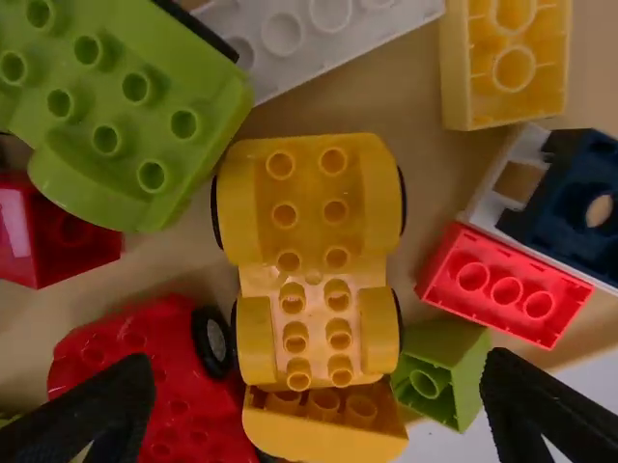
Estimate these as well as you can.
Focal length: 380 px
Q: Judging by the image, how wide do you think the red block seen at (504, 284) is (centimetres)? A rough figure will do.
A: 3 cm
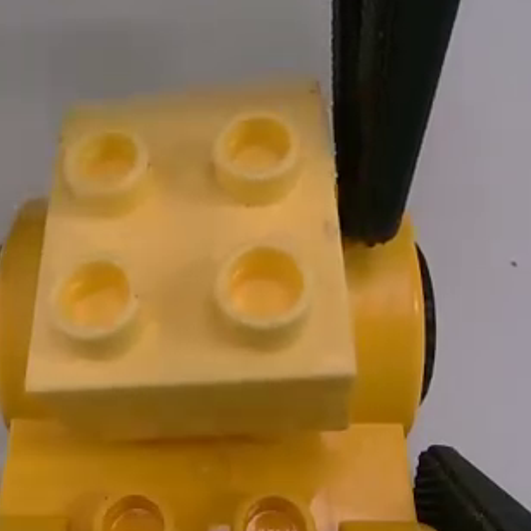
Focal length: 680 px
Q: Judging by the image, how wide do you think the paler yellow block is (centimetres)? A rough figure will do.
A: 3 cm
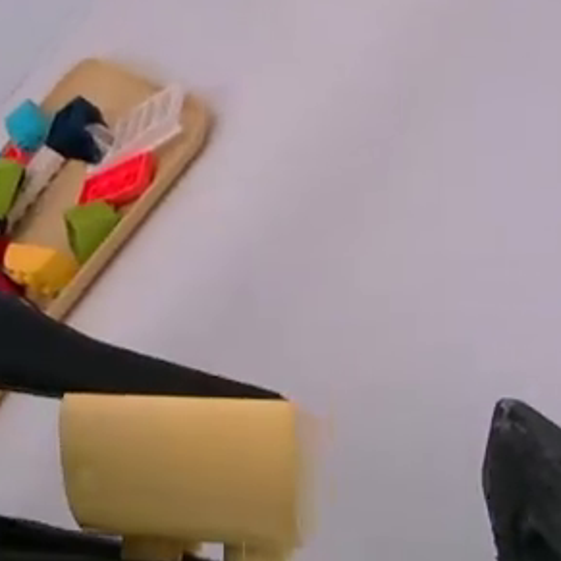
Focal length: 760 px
Q: Judging by the image, how wide do you think the single yellow block is (centimetres)? A rough figure will do.
A: 3 cm
